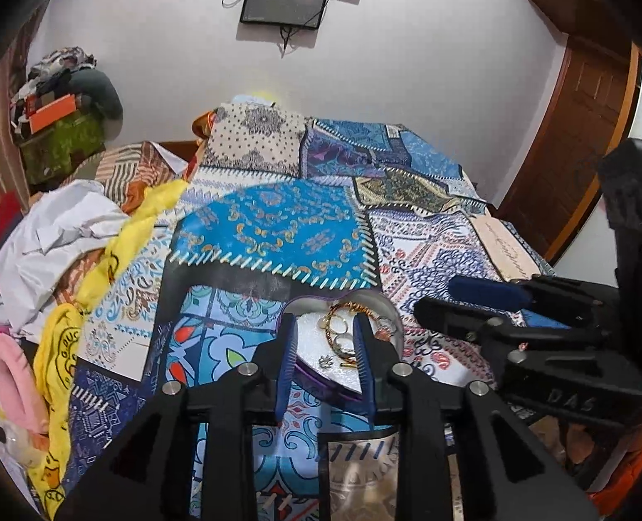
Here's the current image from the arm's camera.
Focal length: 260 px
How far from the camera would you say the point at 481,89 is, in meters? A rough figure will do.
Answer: It's about 1.19 meters away.
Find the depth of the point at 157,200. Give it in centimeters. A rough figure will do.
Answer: 41 centimeters, roughly.
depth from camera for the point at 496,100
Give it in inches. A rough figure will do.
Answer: Approximately 49 inches.
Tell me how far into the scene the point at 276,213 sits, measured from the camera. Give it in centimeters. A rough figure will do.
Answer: The camera is 31 centimeters from the point at 276,213.
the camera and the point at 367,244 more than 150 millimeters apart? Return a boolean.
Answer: True
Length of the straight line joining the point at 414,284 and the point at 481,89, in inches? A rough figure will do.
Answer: The distance is about 71 inches.
